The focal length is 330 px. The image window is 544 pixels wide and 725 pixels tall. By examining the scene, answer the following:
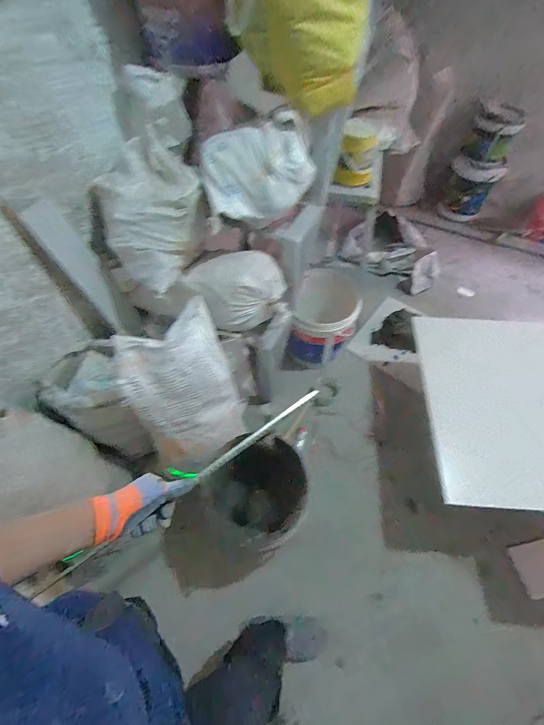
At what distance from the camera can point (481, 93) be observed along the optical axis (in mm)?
1301

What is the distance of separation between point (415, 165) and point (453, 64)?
37.2cm

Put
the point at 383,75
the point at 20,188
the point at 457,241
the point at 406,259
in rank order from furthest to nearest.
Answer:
1. the point at 457,241
2. the point at 406,259
3. the point at 383,75
4. the point at 20,188

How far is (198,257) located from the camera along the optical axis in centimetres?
86.7

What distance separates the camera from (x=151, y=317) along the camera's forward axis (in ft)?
3.36

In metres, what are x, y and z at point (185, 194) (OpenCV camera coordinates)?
(-0.199, -0.396, 0.752)

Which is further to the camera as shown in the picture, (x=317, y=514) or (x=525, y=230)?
(x=525, y=230)

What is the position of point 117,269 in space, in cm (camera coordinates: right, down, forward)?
(-41.4, -25.7, 89.3)

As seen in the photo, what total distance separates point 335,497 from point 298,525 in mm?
152

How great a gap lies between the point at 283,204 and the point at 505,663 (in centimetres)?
129.0

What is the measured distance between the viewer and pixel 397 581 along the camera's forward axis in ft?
3.36

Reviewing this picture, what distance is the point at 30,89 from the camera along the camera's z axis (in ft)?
1.77

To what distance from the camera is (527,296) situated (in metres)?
1.47

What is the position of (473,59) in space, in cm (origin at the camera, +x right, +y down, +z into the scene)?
(81.3, -122.5, 121.3)

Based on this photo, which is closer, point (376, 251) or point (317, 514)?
point (317, 514)

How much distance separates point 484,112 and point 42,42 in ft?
5.11

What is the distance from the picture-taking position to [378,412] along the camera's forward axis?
50.02 inches

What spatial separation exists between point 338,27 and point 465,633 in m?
1.43

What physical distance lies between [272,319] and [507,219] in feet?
5.05

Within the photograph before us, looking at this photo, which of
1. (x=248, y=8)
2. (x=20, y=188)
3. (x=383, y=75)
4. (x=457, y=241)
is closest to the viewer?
(x=248, y=8)

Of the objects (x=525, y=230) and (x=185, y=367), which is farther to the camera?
(x=525, y=230)

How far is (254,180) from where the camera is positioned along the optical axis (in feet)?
2.38

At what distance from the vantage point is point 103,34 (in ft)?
1.82
